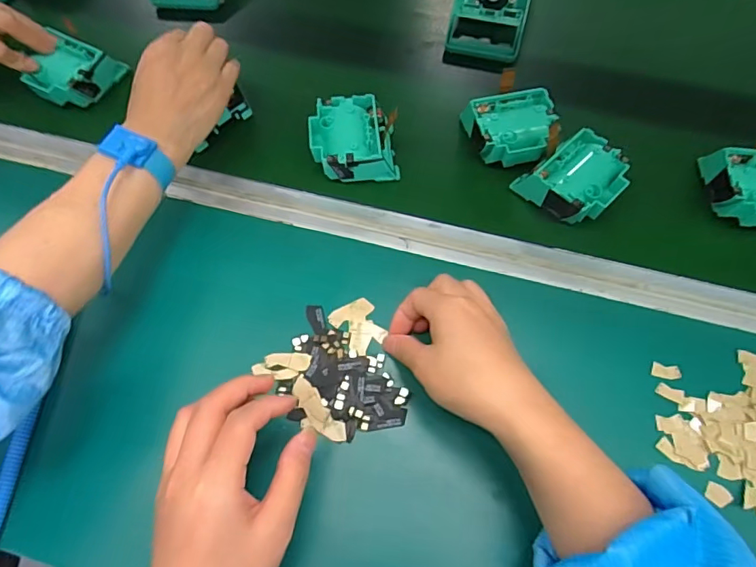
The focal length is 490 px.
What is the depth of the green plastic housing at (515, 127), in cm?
45.6
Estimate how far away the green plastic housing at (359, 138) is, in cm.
45.5
